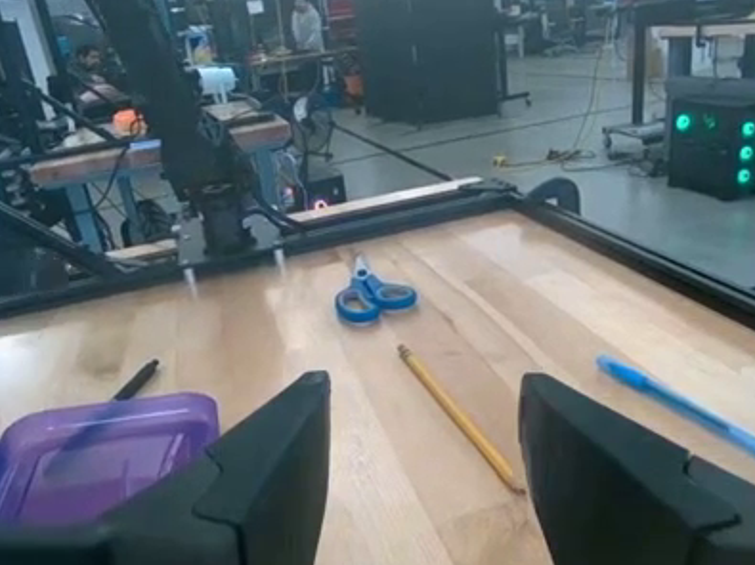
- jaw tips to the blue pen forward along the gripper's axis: 277 mm
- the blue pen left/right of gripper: right
